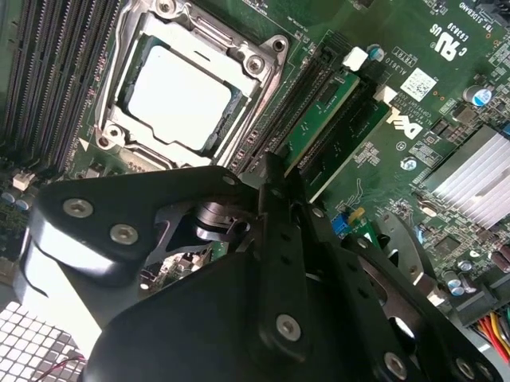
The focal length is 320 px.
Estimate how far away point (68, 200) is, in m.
0.07
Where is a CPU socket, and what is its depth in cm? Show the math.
Location: (192, 87)
Opposite edges: (112, 64), (260, 112)
Span in pixels = sqrt((260 - 112)^2 + (112 - 64)^2) = 156 px
True span: about 7.7 cm
Depth = focal length * true span / span in pixels = 320 * 7.7 / 156 = 15.8 cm
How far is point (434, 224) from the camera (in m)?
0.19
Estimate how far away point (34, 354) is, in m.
0.19
